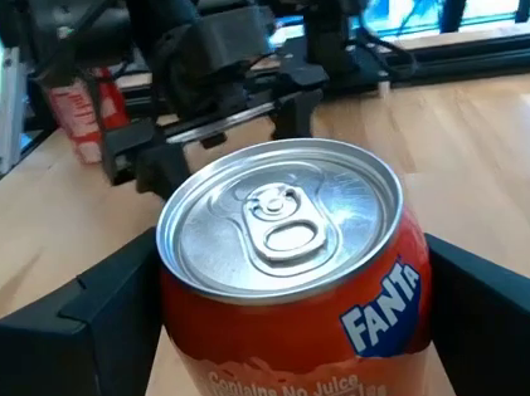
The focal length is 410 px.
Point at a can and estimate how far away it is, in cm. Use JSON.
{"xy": [296, 277], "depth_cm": 7.1}
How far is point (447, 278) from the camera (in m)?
0.09
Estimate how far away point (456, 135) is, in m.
0.36
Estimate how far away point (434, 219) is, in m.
0.28
